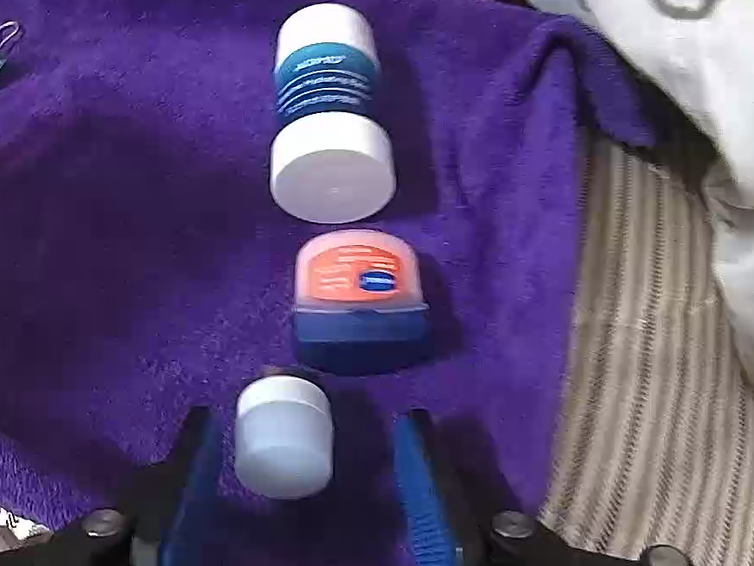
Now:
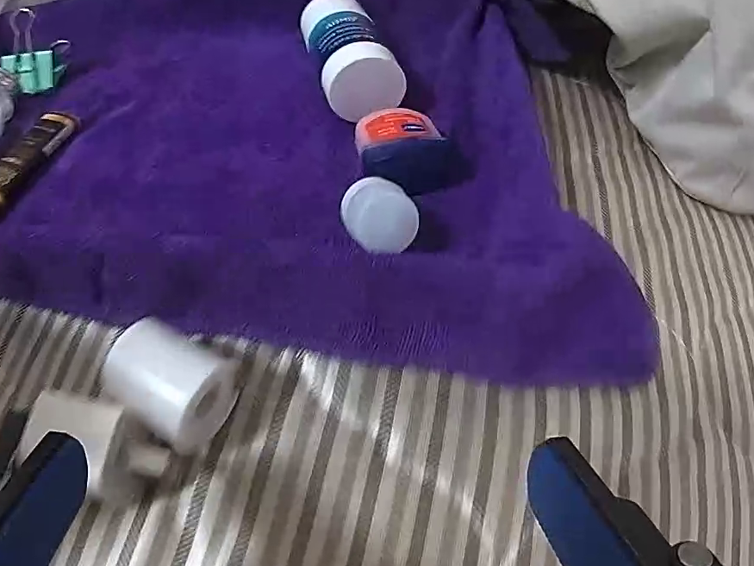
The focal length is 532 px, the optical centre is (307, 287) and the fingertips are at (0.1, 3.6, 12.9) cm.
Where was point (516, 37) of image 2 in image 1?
[584, 106]
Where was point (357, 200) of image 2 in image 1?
[253, 422]
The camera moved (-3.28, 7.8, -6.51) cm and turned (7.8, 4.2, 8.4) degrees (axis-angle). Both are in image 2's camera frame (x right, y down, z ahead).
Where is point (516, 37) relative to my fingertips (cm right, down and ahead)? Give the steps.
In image 1: (584, 106)
Lens distortion: too large to triangulate
Estimated depth ≈ 25.6 cm
Right of the camera ≈ 11.6 cm
Down from the camera ≈ -13.9 cm
From the fingertips = (right, down, depth) - fingertips = (11.6, -13.9, 25.6) - (0.1, 3.6, 12.9) = (11.5, -17.5, 12.7) cm
If I closed now, would that point be between the fingertips? no
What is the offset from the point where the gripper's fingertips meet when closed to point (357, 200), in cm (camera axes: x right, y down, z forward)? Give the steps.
In image 1: (253, 422)
Lens distortion: small
Without the rotation = (253, 422) rotated by (-7.8, -4.2, -8.4) degrees = (237, 514)
Parallax in y = 514 - 200 = 314 px
Pixels from centre = 514 - 287 = 227 px
Depth = (focal length · move down - pixels from centre · move ahead) / parallax = (532 · 7.8 - 227 · (-6.51)) / 314 = (4149.6 - (-1477.77)) / 314 = 5627.37 / 314 = 17.9 cm
Right of the camera = (x - centre x) · depth / focal length = (357 - 307) · 17.9 / 532 = 1.7 cm
Down from the camera = (y - centre y) · depth / focal length = (200 - 287) · 17.9 / 532 = -2.9 cm
From the fingertips = (right, down, depth) - fingertips = (1.7, -2.9, 17.9) - (0.1, 3.6, 12.9) = (1.6, -6.5, 5.0) cm
If I closed now, would that point be between the fingertips? no
